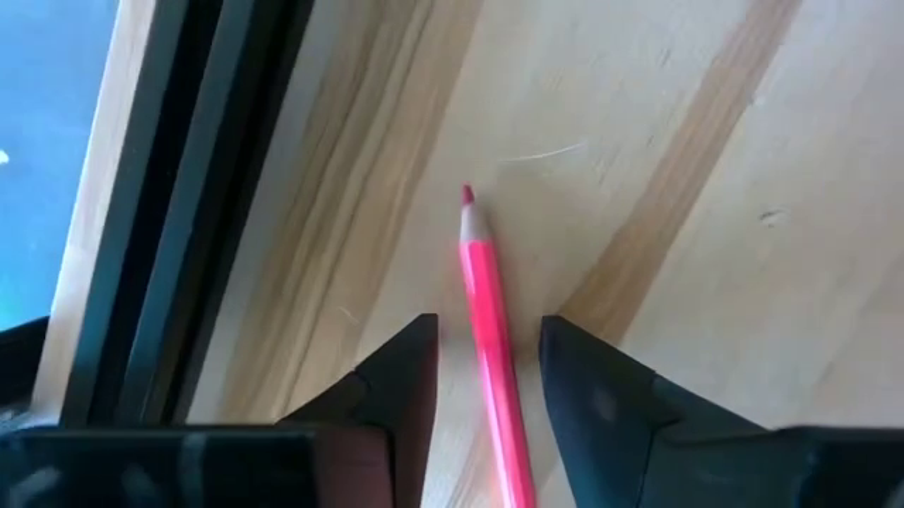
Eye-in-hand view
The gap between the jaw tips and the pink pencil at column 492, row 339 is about 0.012 m.
